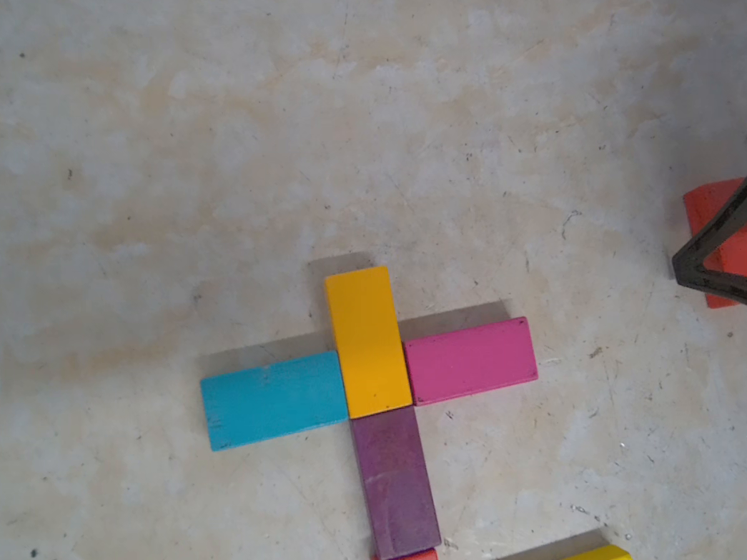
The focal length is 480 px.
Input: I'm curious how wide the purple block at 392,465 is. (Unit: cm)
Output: 2.8 cm
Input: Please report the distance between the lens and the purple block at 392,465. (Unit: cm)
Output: 20.9 cm
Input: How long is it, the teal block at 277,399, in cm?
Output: 5.9 cm
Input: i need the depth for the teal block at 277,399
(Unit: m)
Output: 0.205 m
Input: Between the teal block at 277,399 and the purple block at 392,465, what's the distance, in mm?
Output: 56 mm
